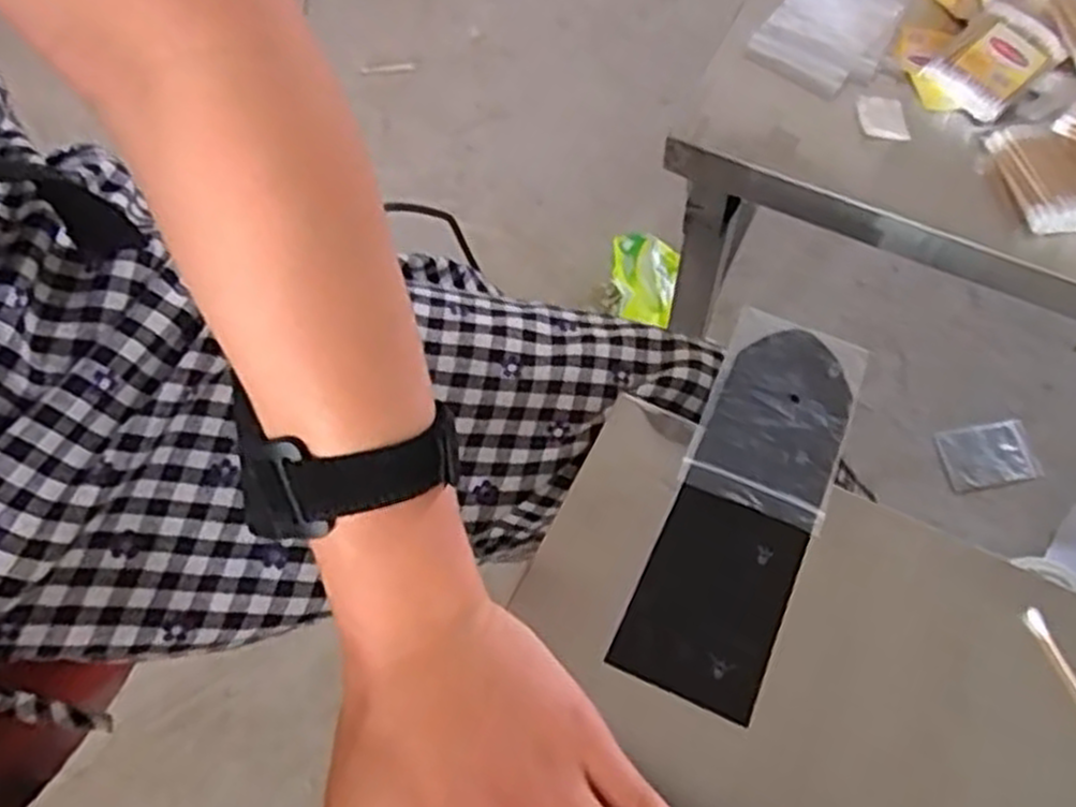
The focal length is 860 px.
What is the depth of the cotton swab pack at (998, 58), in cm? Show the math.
Opposite edges: (935, 113), (1040, 20)
Physical size ≈ 8.9 cm
Size in the image = √((1040 − 935)² + (113 − 20)²) = 140 px
Distance = focal length × physical size ÷ size in the image = 860 × 8.9 ÷ 140 = 54.7 cm
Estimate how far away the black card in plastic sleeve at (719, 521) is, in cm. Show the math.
Opposite edges: (824, 338), (678, 699)
Physical size ≈ 17.6 cm
Size in the image = √((824 − 678)² + (699 − 338)²) = 389 px
Distance = focal length × physical size ÷ size in the image = 860 × 17.6 ÷ 389 = 38.9 cm
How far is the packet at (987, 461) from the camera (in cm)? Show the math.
Opposite edges: (941, 466), (1029, 447)
Physical size ≈ 9.8 cm
Size in the image = √((1029 − 941)² + (466 − 447)²) = 90 px
Distance = focal length × physical size ÷ size in the image = 860 × 9.8 ÷ 90 = 93.6 cm
